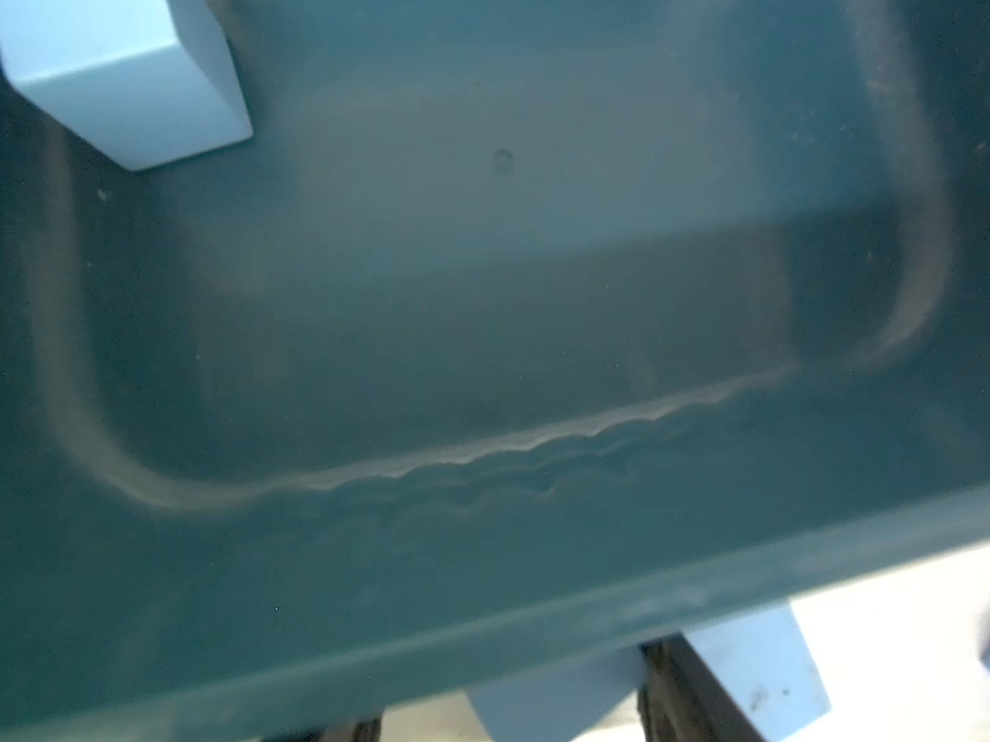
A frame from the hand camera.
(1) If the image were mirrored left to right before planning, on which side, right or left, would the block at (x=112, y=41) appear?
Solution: Right
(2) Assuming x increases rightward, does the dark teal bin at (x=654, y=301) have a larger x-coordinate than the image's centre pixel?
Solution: Yes
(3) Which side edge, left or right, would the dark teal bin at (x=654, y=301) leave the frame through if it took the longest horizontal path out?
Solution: Left
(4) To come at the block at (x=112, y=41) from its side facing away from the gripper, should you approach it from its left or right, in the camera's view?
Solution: Left
